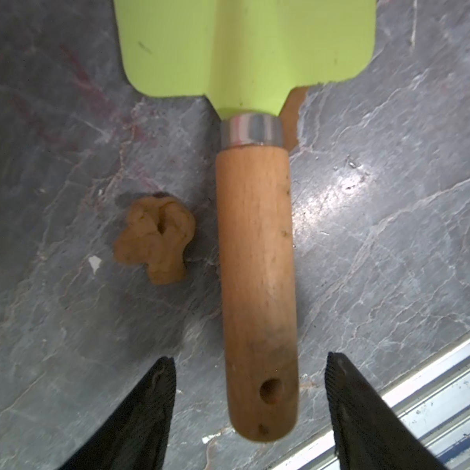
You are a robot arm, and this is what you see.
Centering the claw on the lime-green hand trowel means moving it 5 millimeters to the left and 96 millimeters up.
In the pointing direction, the distance still to close between the jaws and the lime-green hand trowel is 30 millimeters.
